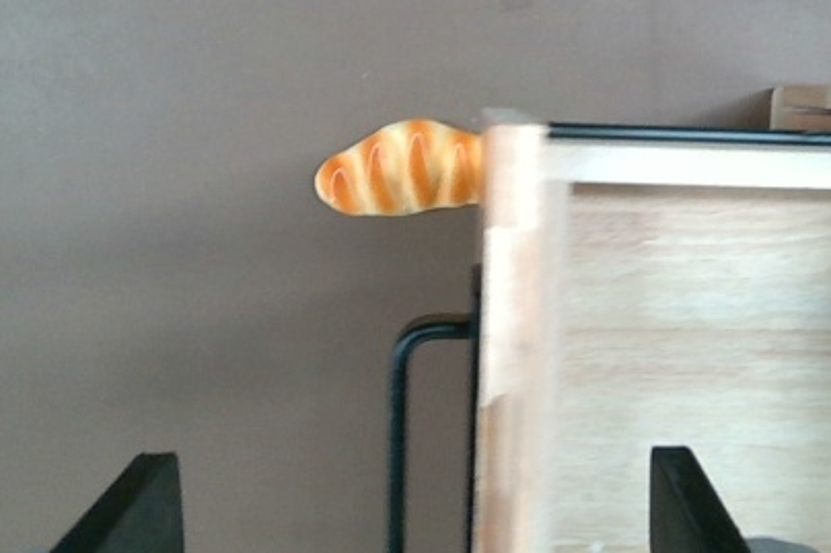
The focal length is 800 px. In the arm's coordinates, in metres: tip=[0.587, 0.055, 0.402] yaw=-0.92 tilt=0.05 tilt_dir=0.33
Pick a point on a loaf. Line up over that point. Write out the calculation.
Loaf: pixel (398, 167)
Going straight down, the gripper lands at: (438, 185)
Offset right in the picture ≈ -0.026 m
Offset up in the picture ≈ 0.014 m
Picture right, in the arm's axes = (cos(yaw), sin(yaw)) = (cos(-0.92), sin(-0.92)) = (0.606, -0.796)
Picture up, in the arm's axes = (-sin(yaw), cos(yaw)) = (0.796, 0.606)
Move = offset right × picture right + offset up × picture up = -0.026 × (0.606, -0.796) + 0.014 × (0.796, 0.606) = (-0.005, 0.029) m
New position = tip + move = (0.587, 0.055) + (-0.005, 0.029) = (0.582, 0.084) m
Length of the move = √((-0.005)² + 0.029²) = 0.029 m
Already lined up (within 0.02 m)? 0.029 ≥ 0.02, so no
